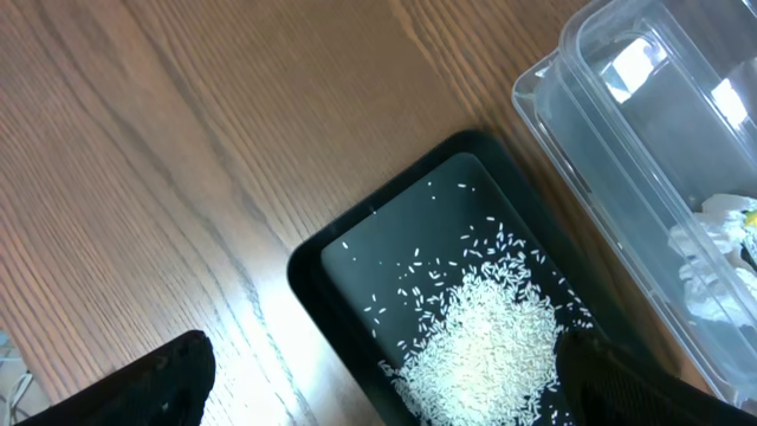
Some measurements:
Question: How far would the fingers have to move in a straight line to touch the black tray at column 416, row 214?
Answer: 231 millimetres.

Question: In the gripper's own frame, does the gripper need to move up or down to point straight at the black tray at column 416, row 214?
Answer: Down.

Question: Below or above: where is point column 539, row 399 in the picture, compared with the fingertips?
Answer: Below.

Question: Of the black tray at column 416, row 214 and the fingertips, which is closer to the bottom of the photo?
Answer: The fingertips.

